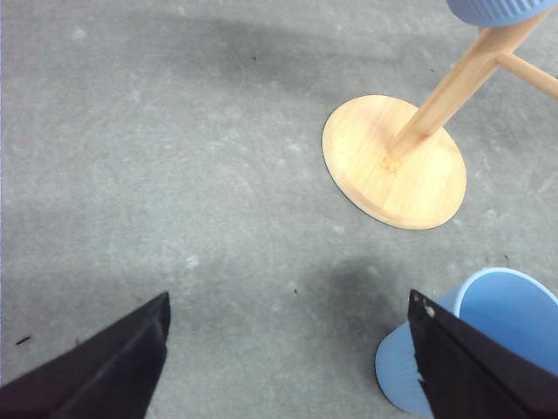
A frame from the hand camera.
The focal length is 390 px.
1. Distance from camera to the surface at (319, 187): does it exceed 880mm? Reply YES or NO.
NO
2. Is the surface at (191, 190) set back farther from the camera than the surface at (471, 283)? Reply YES or NO.
YES
3. What's the camera depth reading for the surface at (470, 106) in millimetres? A rough figure will do. Tell me briefly.
479mm.
